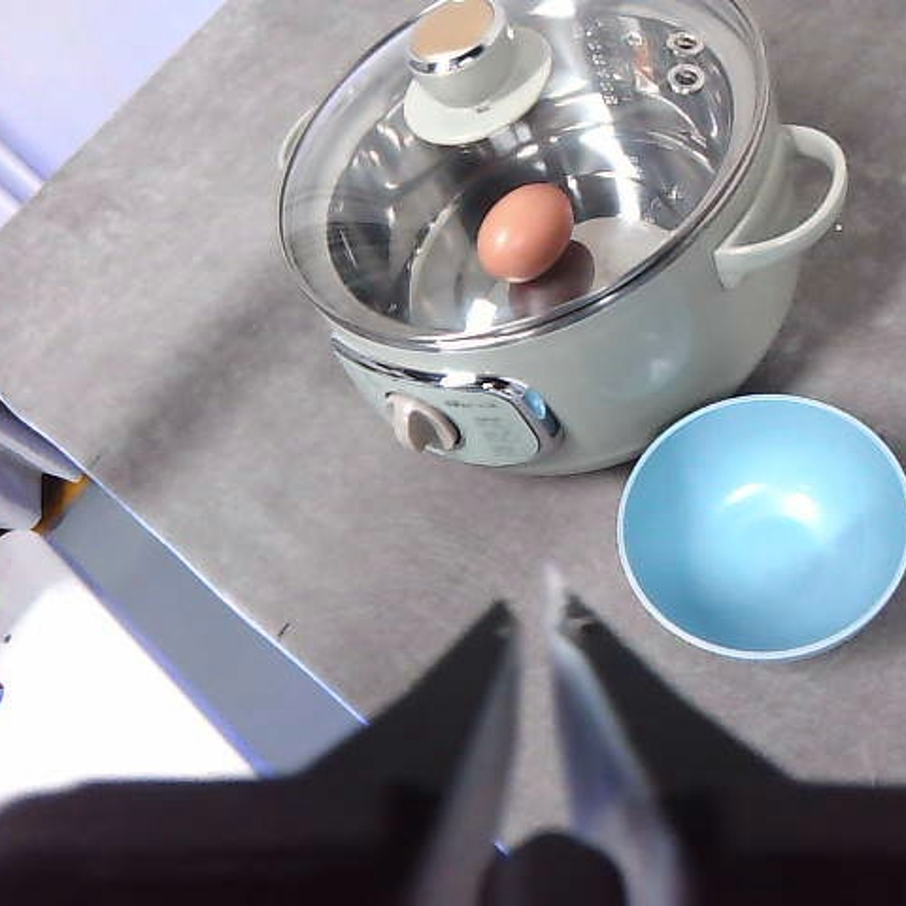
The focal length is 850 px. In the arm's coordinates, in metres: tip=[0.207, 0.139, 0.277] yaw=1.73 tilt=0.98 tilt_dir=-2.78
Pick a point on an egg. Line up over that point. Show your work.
Egg: at (527, 227)
Spot straight below the gripper: (719, 860)
Gap right in the picture ~ -0.055 m
Gap up in the picture ~ 0.283 m
Picture right, in the arm's axes = (cos(yaw), sin(yaw)) = (cos(1.73), sin(1.73)) = (-0.159, 0.987)
Picture up, in the arm's axes = (-sin(yaw), cos(yaw)) = (-0.987, -0.159)
Move = gap right * picture right + gap up * picture up = -0.055 * (-0.159, 0.987) + 0.283 * (-0.987, -0.159) = (-0.271, -0.099) m
Target = tip + move = (0.207, 0.139) + (-0.271, -0.099) = (-0.064, 0.040) m
Length of the move = sqrt((-0.271)**2 + (-0.099)**2) = 0.289 m
Lined up to begin with (within 0.02 m)? 0.289 >= 0.02, so no
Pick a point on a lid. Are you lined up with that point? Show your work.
Lid: at (640, 121)
Spot straight below the gripper: (719, 860)
Gap right in the picture ~ 0.007 m, ignoring height (the point only appears left of the landing spot because of the viewpoint)
Gap up in the picture ~ 0.347 m
Picture right, in the arm's axes = (cos(yaw), sin(yaw)) = (cos(1.73), sin(1.73)) = (-0.159, 0.987)
Picture up, in the arm's axes = (-sin(yaw), cos(yaw)) = (-0.987, -0.159)
Move = gap right * picture right + gap up * picture up = 0.007 * (-0.159, 0.987) + 0.347 * (-0.987, -0.159) = (-0.344, -0.048) m
Target = tip + move = (0.207, 0.139) + (-0.344, -0.048) = (-0.137, 0.091) m
Length of the move = sqrt((-0.344)**2 + (-0.048)**2) = 0.347 m
Lined up (within 0.02 m)? 0.347 >= 0.02, so no
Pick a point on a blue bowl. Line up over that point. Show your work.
Blue bowl: at (765, 520)
Spot straight below the gripper: (719, 860)
Gap right in the picture ~ 0.040 m
Gap up in the picture ~ 0.141 m
Picture right, in the arm's axes = (cos(yaw), sin(yaw)) = (cos(1.73), sin(1.73)) = (-0.159, 0.987)
Picture up, in the arm's axes = (-sin(yaw), cos(yaw)) = (-0.987, -0.159)
Move = gap right * picture right + gap up * picture up = 0.040 * (-0.159, 0.987) + 0.141 * (-0.987, -0.159) = (-0.146, 0.017) m
Target = tip + move = (0.207, 0.139) + (-0.146, 0.017) = (0.061, 0.156) m
Length of the move = sqrt((-0.146)**2 + 0.017**2) = 0.147 m
Lined up to begin with (within 0.02 m)? 0.147 >= 0.02, so no
